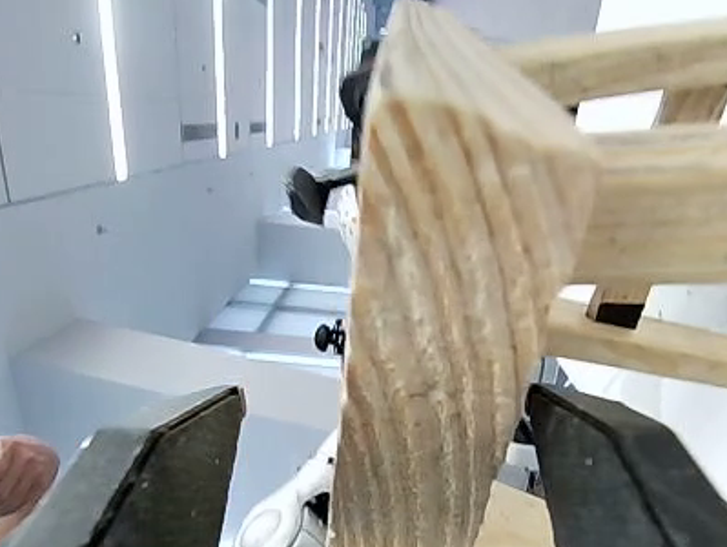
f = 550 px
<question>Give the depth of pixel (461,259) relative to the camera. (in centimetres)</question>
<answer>about 7.1 cm</answer>
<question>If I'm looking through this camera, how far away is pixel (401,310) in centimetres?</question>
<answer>about 7.4 cm</answer>
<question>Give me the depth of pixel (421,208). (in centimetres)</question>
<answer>about 7.0 cm</answer>
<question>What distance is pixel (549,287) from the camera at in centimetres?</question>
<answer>about 7.2 cm</answer>
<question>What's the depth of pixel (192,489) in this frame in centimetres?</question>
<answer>about 7.9 cm</answer>
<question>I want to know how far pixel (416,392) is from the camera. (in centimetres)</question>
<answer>about 7.7 cm</answer>
